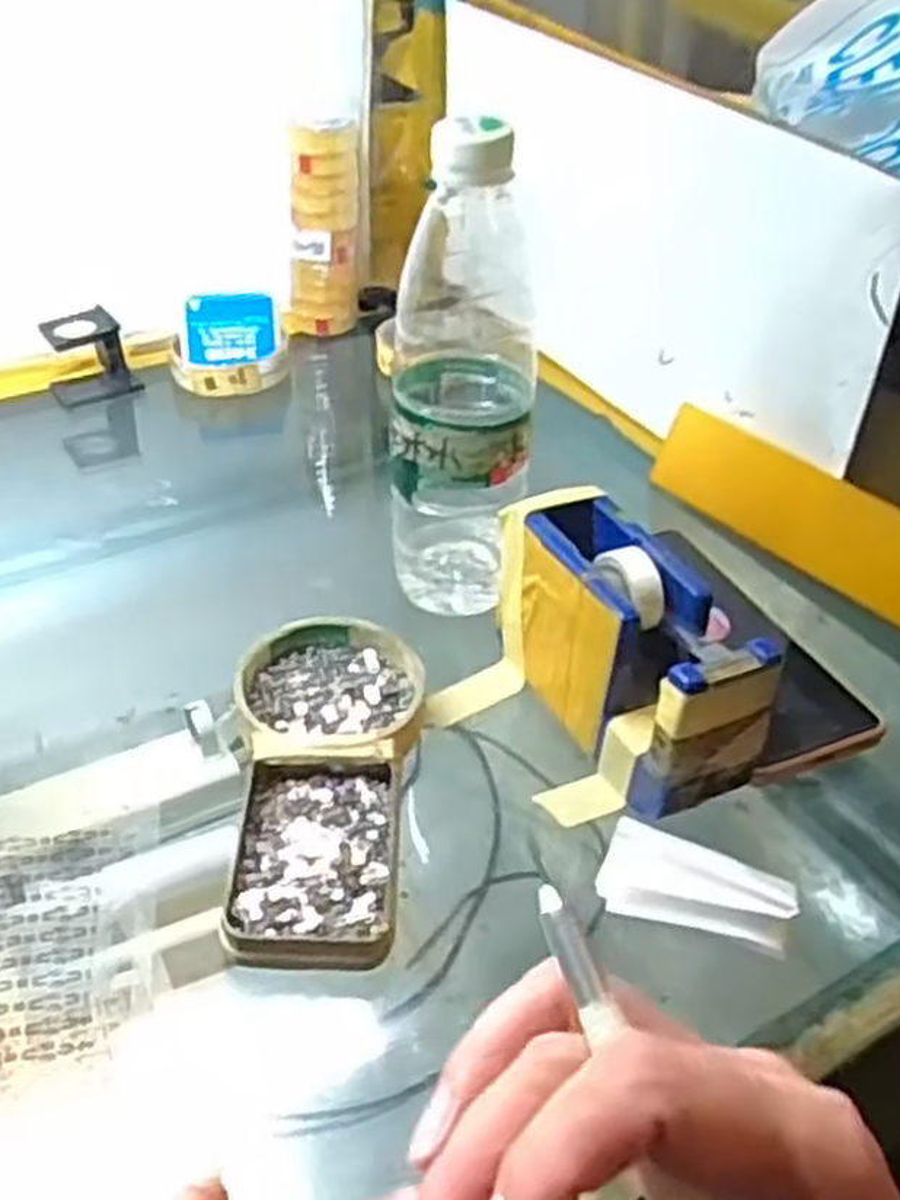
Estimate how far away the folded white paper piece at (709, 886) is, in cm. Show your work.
Endpoints: (603, 859), (786, 928)
Actual span: about 7.2 cm
Span in the image = sqrt((786 - 603)^2 + (928 - 859)^2) = 196 px
Focal length: about 1060 px
Depth = focal length * actual span / span in the image = 1060 * 7.2 / 196 = 38.9 cm
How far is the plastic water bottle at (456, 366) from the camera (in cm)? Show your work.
Endpoints: (462, 114), (462, 615)
Actual span: about 23.0 cm
Span in the image = 615 - 114 = 501 px
Depth = focal length * actual span / span in the image = 1060 * 23.0 / 501 = 48.7 cm
